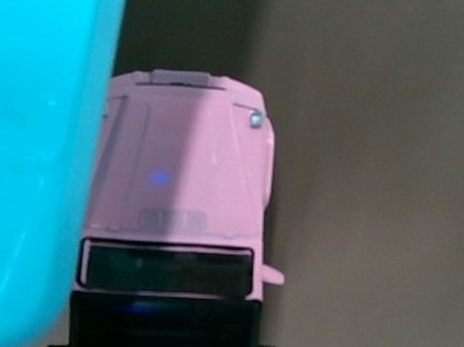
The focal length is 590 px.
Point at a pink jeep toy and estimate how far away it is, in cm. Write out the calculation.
Location: (184, 173)
Endpoints: (179, 294), (191, 73)
Size in pixels = √((191 - 179)² + (294 - 73)²) = 221 px
Physical size ≈ 5.4 cm
Distance = focal length × physical size / size in pixels = 590 × 5.4 / 221 = 14.4 cm
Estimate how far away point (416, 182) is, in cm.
20.6
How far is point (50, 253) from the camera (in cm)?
20.2
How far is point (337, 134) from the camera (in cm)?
19.8
